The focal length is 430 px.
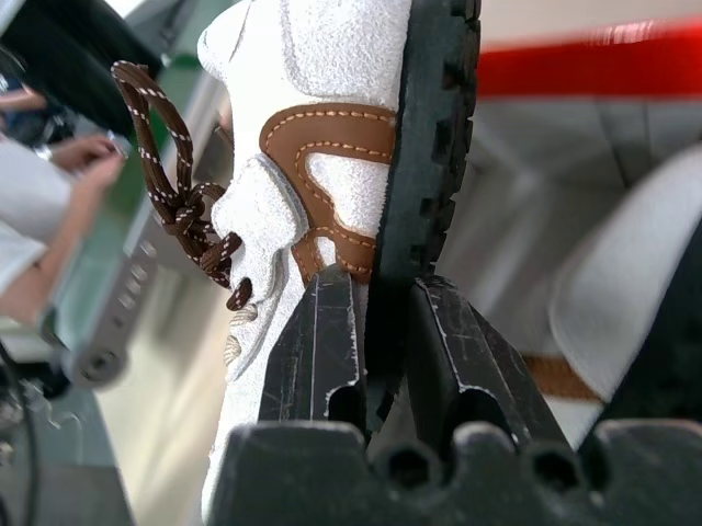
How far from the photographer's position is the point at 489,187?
0.194 metres

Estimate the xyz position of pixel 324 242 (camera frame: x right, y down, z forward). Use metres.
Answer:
(-0.005, -0.005, 0.102)

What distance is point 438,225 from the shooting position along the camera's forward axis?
97 millimetres

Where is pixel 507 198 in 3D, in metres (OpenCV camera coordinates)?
(0.069, -0.027, 0.187)

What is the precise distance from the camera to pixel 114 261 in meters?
0.293

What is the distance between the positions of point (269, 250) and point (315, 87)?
0.040m

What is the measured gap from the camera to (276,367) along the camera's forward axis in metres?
0.067

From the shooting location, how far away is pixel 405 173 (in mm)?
90

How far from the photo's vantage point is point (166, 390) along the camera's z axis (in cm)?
31.2

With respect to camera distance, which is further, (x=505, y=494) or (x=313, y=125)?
(x=313, y=125)

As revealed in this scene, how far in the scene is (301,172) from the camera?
9.9 centimetres

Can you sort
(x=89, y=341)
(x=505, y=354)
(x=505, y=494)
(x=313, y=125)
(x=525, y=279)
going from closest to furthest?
(x=505, y=494) < (x=505, y=354) < (x=313, y=125) < (x=525, y=279) < (x=89, y=341)

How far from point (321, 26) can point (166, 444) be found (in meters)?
0.291

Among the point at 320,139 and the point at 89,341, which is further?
the point at 89,341

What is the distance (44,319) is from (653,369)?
16.50 inches

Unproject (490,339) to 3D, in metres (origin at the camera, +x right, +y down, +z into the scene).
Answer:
(0.025, 0.013, 0.075)

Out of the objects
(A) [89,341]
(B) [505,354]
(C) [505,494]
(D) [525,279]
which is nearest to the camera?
(C) [505,494]

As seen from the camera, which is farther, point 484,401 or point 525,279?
point 525,279

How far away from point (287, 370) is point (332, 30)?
68 millimetres

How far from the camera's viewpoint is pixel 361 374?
63mm

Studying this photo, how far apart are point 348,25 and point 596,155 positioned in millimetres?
111

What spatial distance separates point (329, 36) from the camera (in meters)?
0.088
